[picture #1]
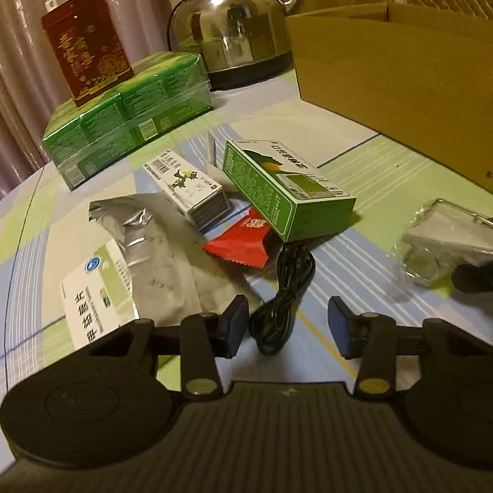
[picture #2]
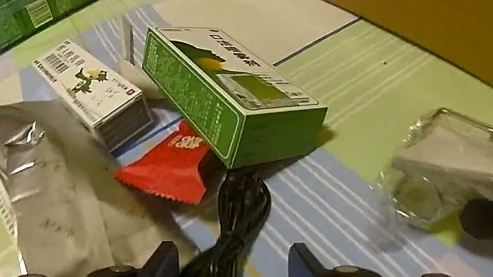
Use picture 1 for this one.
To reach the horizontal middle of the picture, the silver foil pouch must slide right.
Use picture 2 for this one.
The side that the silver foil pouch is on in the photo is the left.
